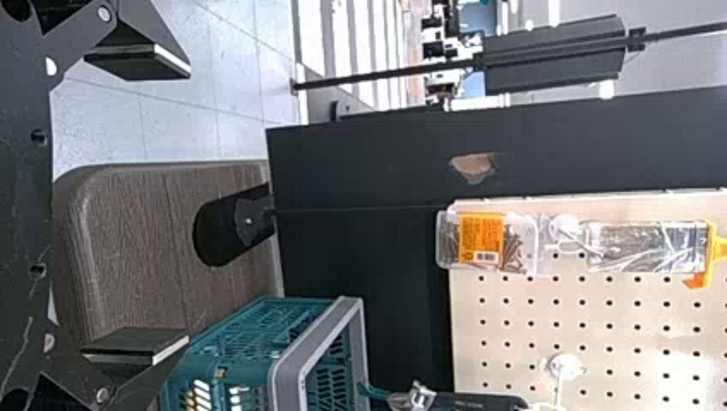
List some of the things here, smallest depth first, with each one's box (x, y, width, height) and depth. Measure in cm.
1. teal plastic crate: [161, 298, 194, 113]; 34.2 cm
2. white pegboard hook: [545, 214, 57, 41]; 38.9 cm
3. white pegboard: [449, 192, 278, 219]; 43.3 cm
4. white pegboard hook: [549, 354, 37, 55]; 45.5 cm

